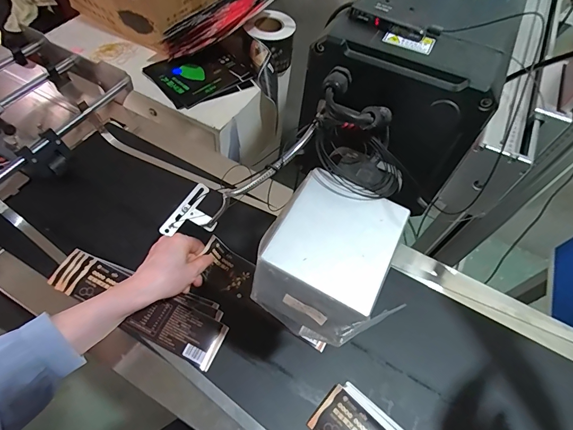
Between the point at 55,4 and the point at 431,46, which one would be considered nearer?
the point at 431,46

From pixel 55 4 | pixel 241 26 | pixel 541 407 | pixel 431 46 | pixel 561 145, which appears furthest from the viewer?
pixel 55 4

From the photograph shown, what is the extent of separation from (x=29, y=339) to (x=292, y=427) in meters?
0.322

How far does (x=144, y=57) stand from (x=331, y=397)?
0.981m

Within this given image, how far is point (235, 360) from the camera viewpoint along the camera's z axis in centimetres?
48.4

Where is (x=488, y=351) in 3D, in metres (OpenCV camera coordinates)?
(0.285, 0.194, 0.523)

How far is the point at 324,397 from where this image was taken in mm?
463

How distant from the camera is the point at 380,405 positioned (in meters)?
0.478

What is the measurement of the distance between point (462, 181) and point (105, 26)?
3.447 feet

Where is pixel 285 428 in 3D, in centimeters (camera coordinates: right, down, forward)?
(-0.2, 26.8, 44.7)

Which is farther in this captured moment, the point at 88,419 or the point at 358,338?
the point at 88,419

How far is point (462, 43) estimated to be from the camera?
33.6 cm

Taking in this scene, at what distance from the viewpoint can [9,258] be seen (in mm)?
575

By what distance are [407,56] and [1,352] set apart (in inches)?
19.40

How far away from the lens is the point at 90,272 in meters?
0.511

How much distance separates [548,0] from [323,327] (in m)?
0.792

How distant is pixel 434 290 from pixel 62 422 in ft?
3.288

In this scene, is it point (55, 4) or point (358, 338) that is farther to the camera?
point (55, 4)

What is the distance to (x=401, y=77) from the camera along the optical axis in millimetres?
321

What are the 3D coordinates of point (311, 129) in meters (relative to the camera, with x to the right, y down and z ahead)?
(0.024, -0.085, 0.356)

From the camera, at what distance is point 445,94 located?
318mm

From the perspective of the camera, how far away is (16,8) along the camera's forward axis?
1060mm

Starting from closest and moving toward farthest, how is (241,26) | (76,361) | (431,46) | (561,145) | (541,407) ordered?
(431,46) < (76,361) < (541,407) < (561,145) < (241,26)
